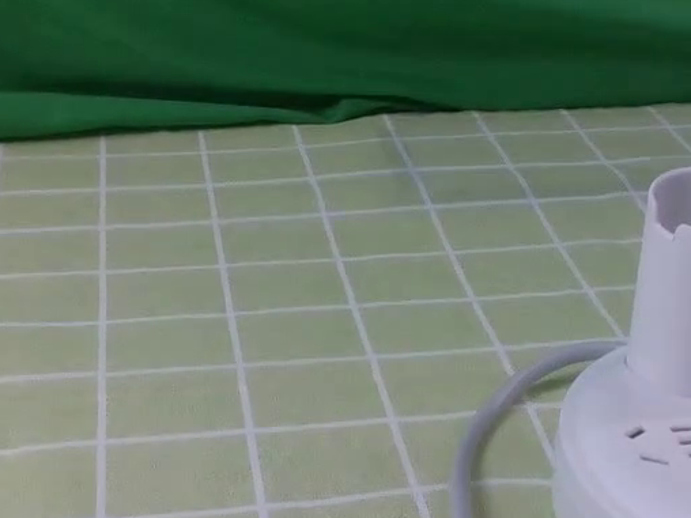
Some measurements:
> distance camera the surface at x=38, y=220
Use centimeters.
54.5 centimeters
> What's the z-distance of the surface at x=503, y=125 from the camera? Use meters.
0.637 meters
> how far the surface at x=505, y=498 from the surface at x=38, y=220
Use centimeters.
26.7 centimeters
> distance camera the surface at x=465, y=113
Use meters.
0.653 meters
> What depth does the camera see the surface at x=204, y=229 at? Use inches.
21.2 inches
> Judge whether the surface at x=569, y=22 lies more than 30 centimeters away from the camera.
Yes
